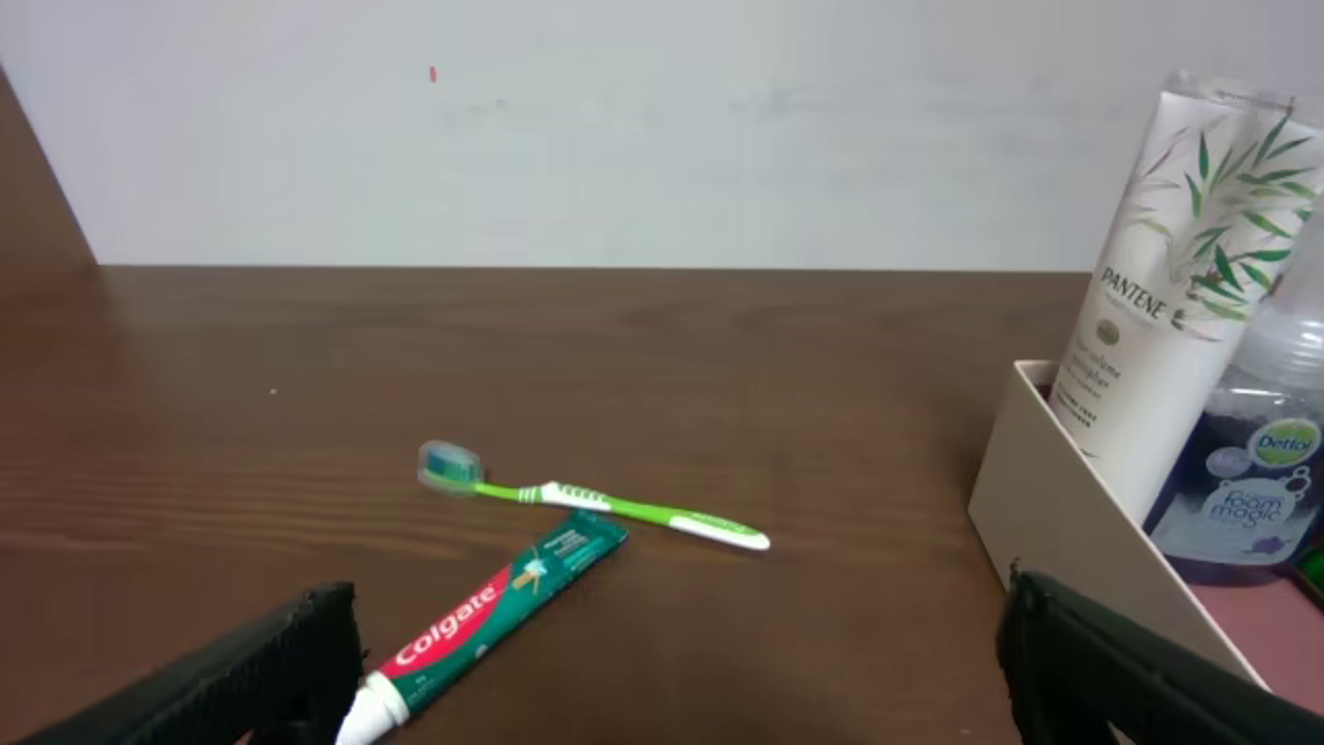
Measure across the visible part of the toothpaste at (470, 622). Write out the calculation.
Physical size ≈ 2.1 cm
Edges: (457, 607), (490, 647)
Apparent size = sqrt((490 - 457)^2 + (647 - 607)^2) = 52 px
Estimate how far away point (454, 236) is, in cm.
61.3
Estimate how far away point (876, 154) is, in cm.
55.9
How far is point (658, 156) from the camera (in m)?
0.567
